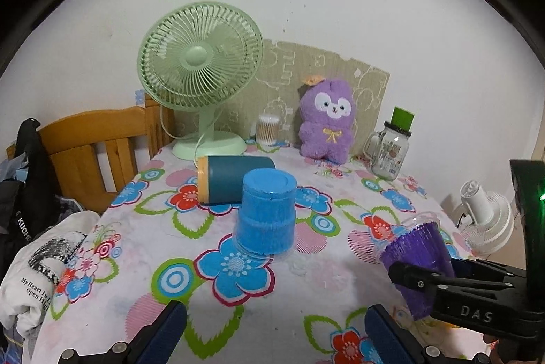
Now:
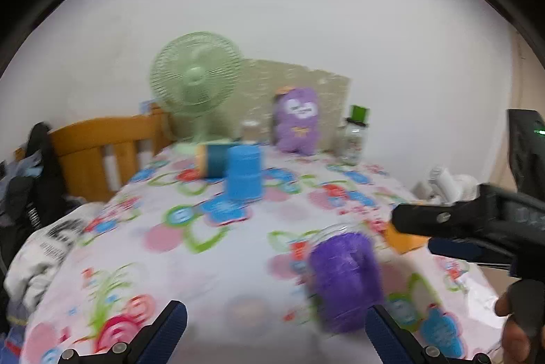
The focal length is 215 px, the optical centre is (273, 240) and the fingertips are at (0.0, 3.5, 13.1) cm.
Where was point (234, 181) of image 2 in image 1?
[250, 228]
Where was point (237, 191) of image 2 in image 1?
[256, 243]
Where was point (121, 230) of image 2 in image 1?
[96, 300]
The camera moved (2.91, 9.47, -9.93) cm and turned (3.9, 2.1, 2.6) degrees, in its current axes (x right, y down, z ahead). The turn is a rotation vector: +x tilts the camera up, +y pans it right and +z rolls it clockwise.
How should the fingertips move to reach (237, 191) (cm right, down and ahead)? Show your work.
Same point in image 1: (256, 243)
Lens distortion: small
With the camera's turn undone = (256, 243) rotated by (-3.9, -2.1, -2.6) degrees = (248, 259)
Disparity in y = 259 − 191 = 68 px
Pixels from centre = 259 − 240 = 19 px
Depth = (focal length × move down − pixels from centre × move ahead) / disparity = (215 × 9.47 − 19 × (-9.93)) / 68 = (2036.05 − (-188.67)) / 68 = 2224.72 / 68 = 32.7 cm
Right of the camera ≈ -5.6 cm
Down from the camera ≈ -7.8 cm
From the fingertips = (right, down, depth) − fingertips = (-5.6, -7.8, 32.7) − (0.0, 3.5, 13.1) = (-5.6, -11.3, 19.6) cm
If I closed now, would that point be between the fingertips? no
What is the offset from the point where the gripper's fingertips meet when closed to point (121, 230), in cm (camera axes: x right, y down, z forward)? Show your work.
Same point in image 1: (96, 300)
Lens distortion: too large to triangulate
Depth ≈ 24.7 cm
Right of the camera ≈ -21.4 cm
Down from the camera ≈ -1.4 cm
From the fingertips = (right, down, depth) − fingertips = (-21.4, -1.4, 24.7) − (0.0, 3.5, 13.1) = (-21.4, -4.9, 11.6) cm
If I closed now, would that point be between the fingertips? no
